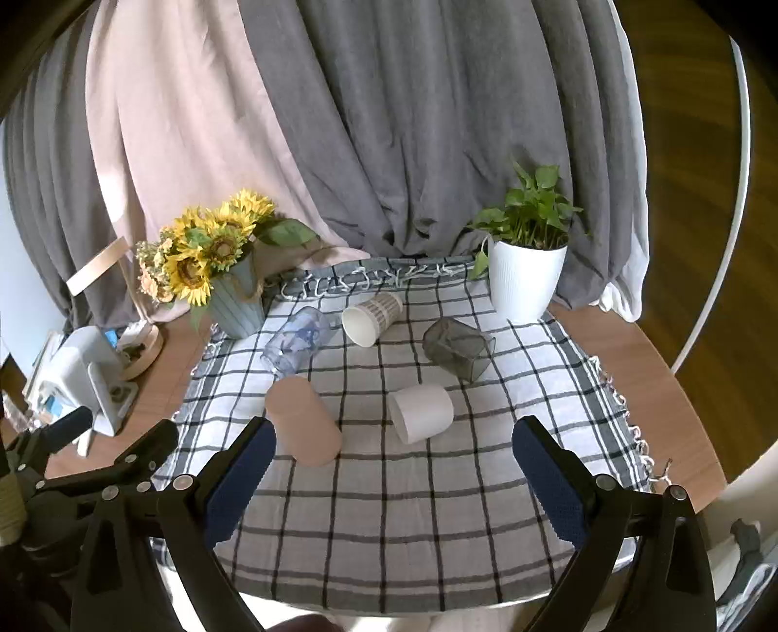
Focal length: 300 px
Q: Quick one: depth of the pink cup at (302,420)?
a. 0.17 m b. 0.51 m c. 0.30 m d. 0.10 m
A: c. 0.30 m
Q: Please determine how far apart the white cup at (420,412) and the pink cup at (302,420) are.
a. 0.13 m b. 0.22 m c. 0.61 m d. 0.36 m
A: a. 0.13 m
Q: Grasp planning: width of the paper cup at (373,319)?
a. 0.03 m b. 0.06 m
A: b. 0.06 m
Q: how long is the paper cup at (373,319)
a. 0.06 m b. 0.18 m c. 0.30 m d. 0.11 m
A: d. 0.11 m
